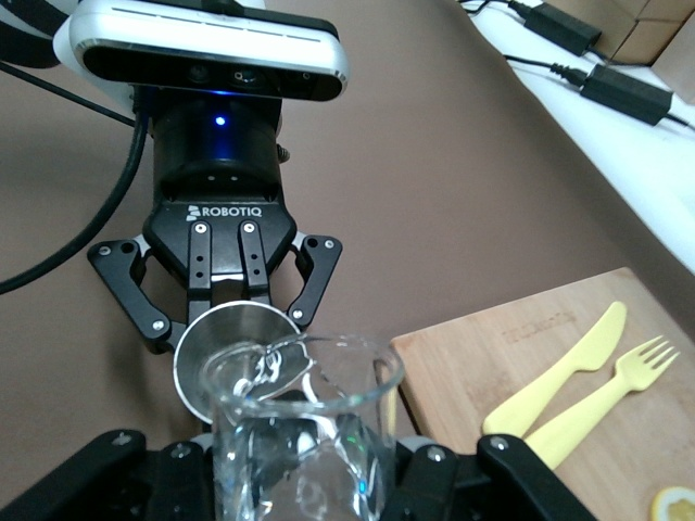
Is the camera closer to the surface at x=8, y=329 than to the surface at x=611, y=239? yes
Is the camera closer to the surface at x=135, y=272 than to the surface at x=105, y=383? yes
Is the camera closer to the surface at x=57, y=71 than to the surface at x=409, y=68? yes
So how far away from us is the surface at x=487, y=17 in this picture? ~67.3 centimeters
